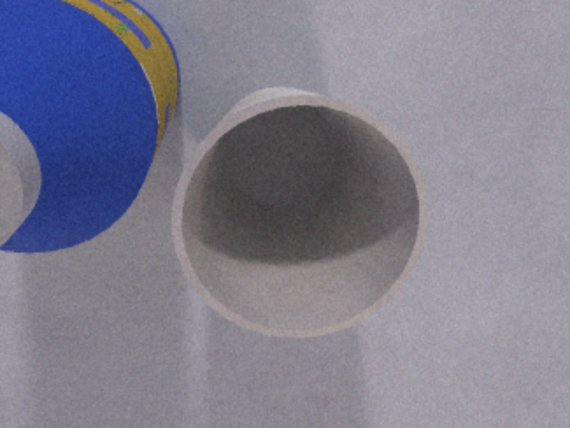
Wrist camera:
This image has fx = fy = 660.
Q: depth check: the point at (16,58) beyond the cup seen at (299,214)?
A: No
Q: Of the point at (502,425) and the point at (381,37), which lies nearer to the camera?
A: The point at (381,37)
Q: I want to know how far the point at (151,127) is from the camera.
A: 17.9 cm
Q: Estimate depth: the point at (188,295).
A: 32.0 cm
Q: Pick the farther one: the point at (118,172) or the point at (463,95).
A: The point at (463,95)
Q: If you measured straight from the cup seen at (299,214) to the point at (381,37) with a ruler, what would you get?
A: 8.5 cm
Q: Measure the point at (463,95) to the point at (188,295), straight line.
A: 16.0 cm
